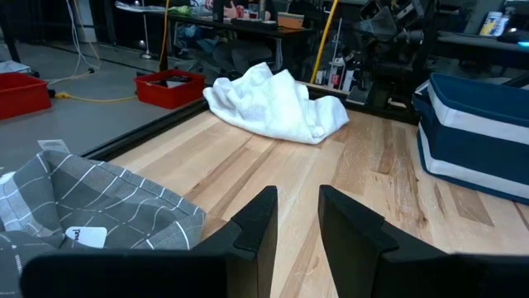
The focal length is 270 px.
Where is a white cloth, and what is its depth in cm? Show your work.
Position in the image: (261, 103)
Edge pixels: (215, 82), (342, 125)
Apparent size = √((342 - 215)² + (125 - 82)²) = 134 px
Actual size ≈ 29.7 cm
Distance from the camera = focal length · actual size / apparent size = 270 · 29.7 / 134 = 59.8 cm
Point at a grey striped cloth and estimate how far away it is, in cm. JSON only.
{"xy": [67, 191], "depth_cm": 32.0}
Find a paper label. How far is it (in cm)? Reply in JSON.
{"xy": [87, 235], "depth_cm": 26.5}
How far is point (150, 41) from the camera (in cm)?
417.6
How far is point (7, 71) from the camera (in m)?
2.429
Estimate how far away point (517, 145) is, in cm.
37.9
